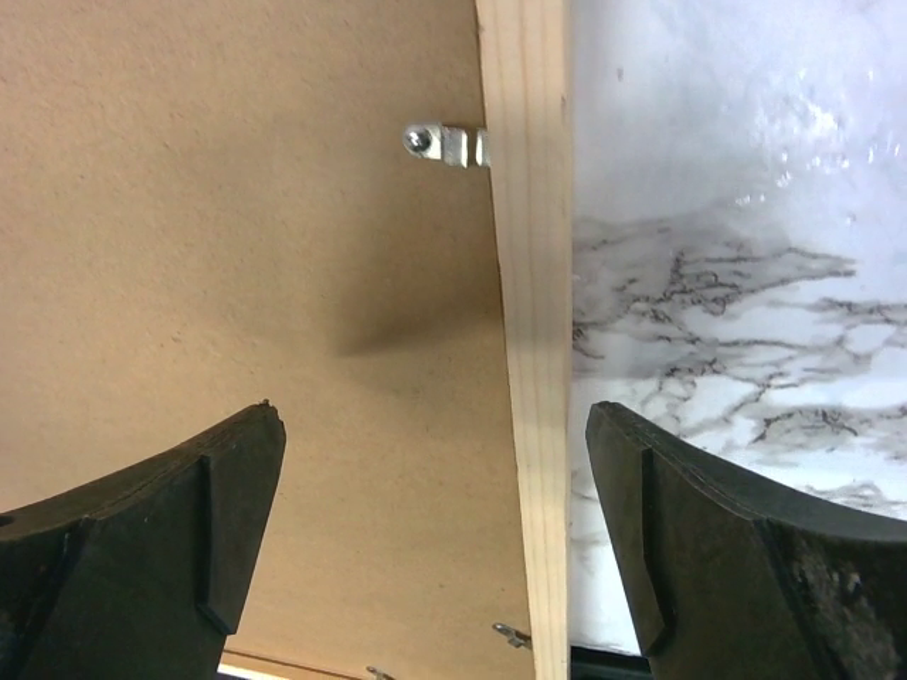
Query: How far is the small metal clip at pixel column 427, row 140 beyond where the jaws currently end, along the gripper axis?
Result: 2.5 centimeters
